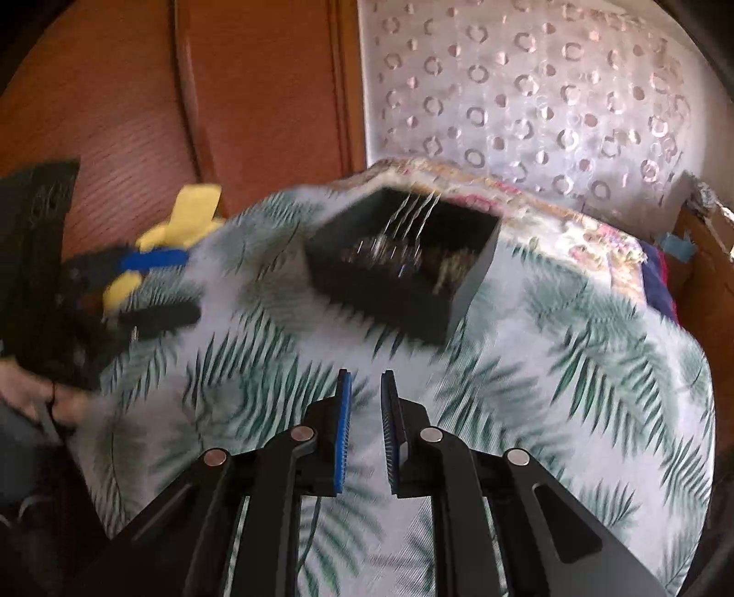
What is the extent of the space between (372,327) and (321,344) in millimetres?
42

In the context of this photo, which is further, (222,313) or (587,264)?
(587,264)

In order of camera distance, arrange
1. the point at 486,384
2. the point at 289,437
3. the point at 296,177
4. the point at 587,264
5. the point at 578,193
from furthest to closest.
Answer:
the point at 578,193 → the point at 296,177 → the point at 587,264 → the point at 486,384 → the point at 289,437

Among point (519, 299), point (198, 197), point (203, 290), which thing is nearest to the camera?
point (519, 299)

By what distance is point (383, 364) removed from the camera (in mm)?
196

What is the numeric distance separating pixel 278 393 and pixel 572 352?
230mm

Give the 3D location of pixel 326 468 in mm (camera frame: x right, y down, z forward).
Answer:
(-11, 43, 68)

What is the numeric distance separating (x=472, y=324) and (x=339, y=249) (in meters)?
0.132

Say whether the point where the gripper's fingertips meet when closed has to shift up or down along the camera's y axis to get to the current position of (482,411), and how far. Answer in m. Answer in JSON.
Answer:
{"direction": "down", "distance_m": 0.029}

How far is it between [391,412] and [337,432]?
0.021 meters

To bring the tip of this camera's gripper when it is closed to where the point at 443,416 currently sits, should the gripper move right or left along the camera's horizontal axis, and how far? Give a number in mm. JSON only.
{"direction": "right", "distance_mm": 48}

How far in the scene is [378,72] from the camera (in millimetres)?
1607

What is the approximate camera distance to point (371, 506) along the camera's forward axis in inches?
5.07

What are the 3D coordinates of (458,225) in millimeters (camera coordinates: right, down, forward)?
(88, -79, 251)

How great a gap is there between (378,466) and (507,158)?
2.065 metres

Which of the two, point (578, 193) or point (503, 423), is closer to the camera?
point (503, 423)

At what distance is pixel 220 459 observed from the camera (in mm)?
61

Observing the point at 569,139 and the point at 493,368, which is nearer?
the point at 493,368

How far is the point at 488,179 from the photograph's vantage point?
118.3 cm

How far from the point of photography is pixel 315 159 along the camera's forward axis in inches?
43.66

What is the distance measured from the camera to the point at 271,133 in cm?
86.4

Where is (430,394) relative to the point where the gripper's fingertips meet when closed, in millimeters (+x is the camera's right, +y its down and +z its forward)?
(41, 19, 47)

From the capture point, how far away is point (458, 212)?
245 millimetres

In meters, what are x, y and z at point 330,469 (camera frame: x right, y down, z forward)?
(-0.010, 0.043, 0.067)

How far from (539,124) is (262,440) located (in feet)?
6.802

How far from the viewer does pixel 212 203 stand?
57.1cm

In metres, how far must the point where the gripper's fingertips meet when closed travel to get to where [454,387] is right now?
0.077
